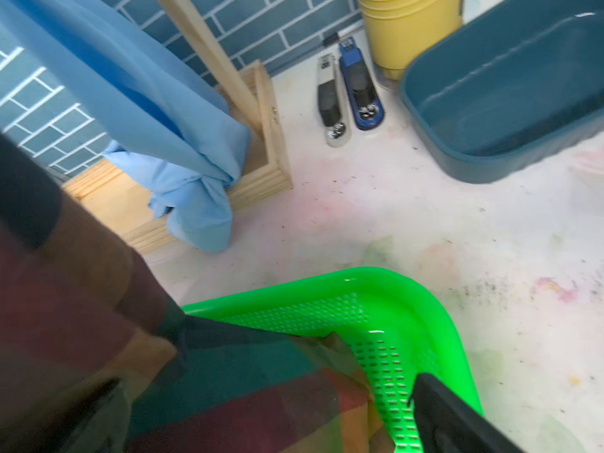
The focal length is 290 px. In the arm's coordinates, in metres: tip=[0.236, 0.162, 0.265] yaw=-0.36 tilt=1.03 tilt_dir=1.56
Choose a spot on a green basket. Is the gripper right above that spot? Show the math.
Green basket: pixel (384, 308)
Where the gripper would land: (388, 386)
Gap right in the image ~ 0.013 m
Gap up in the image ~ 0.062 m
Image right, in the arm's axes = (cos(yaw), sin(yaw)) = (cos(-0.36), sin(-0.36)) = (0.936, -0.352)
Image up, in the arm's axes = (-sin(yaw), cos(yaw)) = (0.352, 0.936)
Move = gap right * image right + gap up * image up = 0.013 * (0.936, -0.352) + 0.062 * (0.352, 0.936) = (0.034, 0.053) m
Target = tip + move = (0.236, 0.162) + (0.034, 0.053) = (0.270, 0.215) m
Length of the move = sqrt(0.034**2 + 0.053**2) = 0.063 m
Lined up (within 0.02 m)? 0.063 >= 0.02, so no
